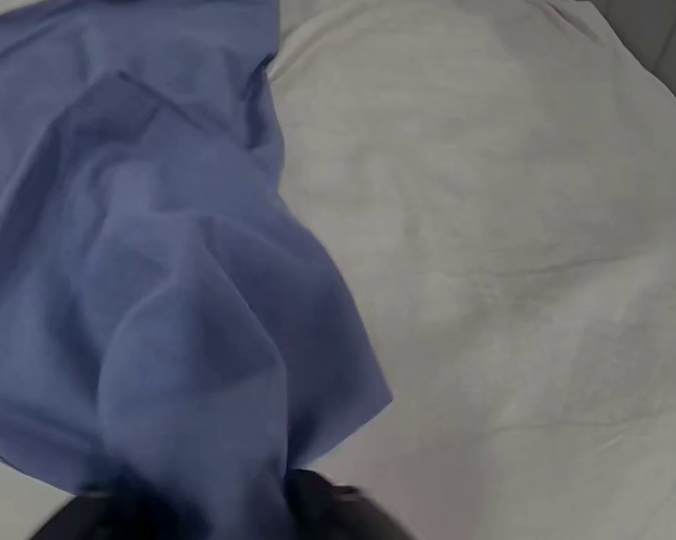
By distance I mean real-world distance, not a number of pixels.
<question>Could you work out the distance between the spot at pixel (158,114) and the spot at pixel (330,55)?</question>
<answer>~0.146 metres</answer>
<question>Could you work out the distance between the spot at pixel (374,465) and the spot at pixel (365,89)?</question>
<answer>~0.220 metres</answer>
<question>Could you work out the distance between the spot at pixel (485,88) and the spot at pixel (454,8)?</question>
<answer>~0.230 metres</answer>
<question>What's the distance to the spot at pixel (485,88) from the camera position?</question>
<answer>~0.284 metres</answer>
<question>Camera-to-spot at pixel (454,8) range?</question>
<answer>~0.420 metres</answer>
